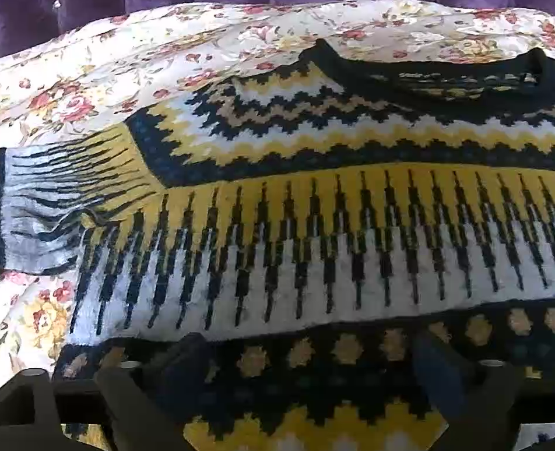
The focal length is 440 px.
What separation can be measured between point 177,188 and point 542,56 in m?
0.279

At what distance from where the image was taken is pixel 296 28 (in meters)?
0.345

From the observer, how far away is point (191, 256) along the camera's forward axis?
0.556ft

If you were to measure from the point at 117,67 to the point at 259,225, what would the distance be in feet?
0.767

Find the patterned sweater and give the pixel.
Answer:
[374,215]

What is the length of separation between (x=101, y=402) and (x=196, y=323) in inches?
2.53

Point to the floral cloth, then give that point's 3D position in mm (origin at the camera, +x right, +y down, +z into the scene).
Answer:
(25, 99), at (-230, -115, 336)

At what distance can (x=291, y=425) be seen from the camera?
122mm

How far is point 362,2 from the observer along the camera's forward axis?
368mm

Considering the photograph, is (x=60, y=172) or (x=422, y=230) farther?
(x=60, y=172)

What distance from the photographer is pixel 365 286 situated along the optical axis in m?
0.156

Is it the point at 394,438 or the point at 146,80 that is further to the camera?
the point at 146,80

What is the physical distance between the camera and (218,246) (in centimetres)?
17.3

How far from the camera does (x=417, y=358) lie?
0.402 feet

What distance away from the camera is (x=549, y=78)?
0.253m

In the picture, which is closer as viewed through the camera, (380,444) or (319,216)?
(380,444)

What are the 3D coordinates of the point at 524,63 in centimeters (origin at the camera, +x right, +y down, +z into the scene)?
(18.6, -12.6, 27.6)

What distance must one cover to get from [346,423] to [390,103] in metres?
0.188

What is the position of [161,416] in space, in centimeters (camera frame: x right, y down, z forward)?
(-2.3, 3.7, 7.6)
